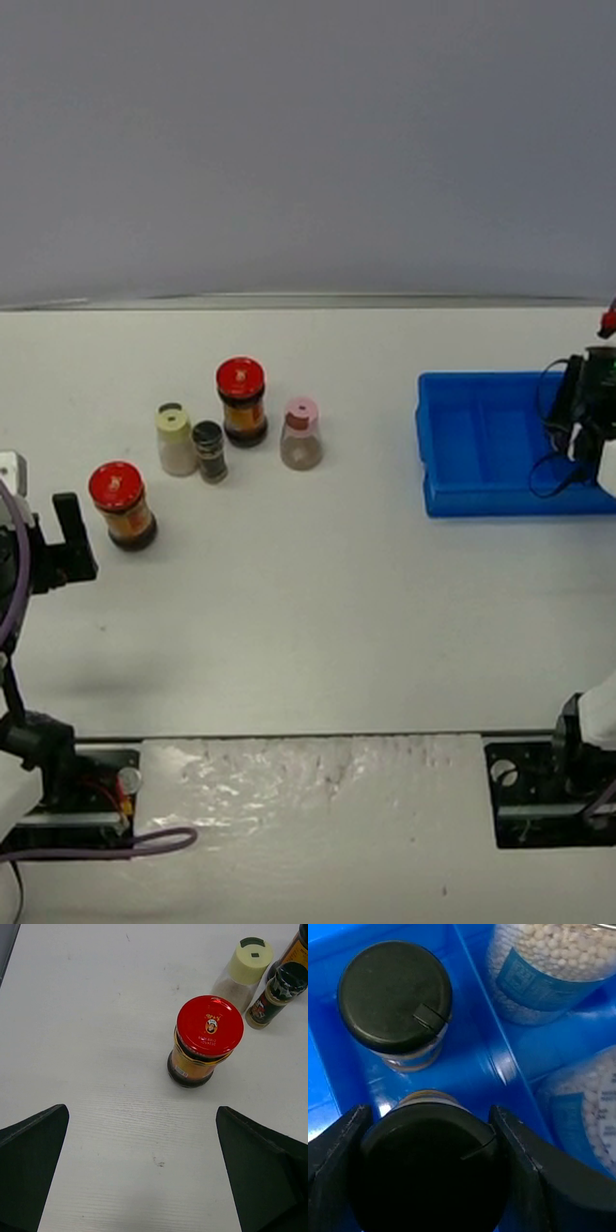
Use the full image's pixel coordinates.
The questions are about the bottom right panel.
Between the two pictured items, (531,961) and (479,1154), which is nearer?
(479,1154)

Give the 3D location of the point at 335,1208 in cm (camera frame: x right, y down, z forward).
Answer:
(-2.9, 3.0, 9.5)

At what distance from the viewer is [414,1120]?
0.103 m

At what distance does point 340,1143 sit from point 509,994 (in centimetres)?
12.8

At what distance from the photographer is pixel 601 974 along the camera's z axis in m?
0.156

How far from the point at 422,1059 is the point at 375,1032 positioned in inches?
2.10

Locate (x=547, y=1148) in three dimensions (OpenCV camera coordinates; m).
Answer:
(0.020, 0.017, 0.104)

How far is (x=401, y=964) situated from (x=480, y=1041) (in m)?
0.111

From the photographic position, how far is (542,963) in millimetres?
155

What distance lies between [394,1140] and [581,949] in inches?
3.33

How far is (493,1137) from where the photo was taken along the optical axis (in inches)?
4.26

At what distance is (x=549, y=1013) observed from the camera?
8.47 inches

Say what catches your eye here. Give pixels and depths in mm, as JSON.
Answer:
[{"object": "tiny black-capped jar", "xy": [431, 1175], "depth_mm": 103}]

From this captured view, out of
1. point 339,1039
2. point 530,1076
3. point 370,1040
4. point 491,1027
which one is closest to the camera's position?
point 370,1040

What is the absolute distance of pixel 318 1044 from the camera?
191 mm

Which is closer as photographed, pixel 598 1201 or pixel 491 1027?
pixel 598 1201

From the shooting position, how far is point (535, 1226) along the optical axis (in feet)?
0.267

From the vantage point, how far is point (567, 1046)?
253 millimetres
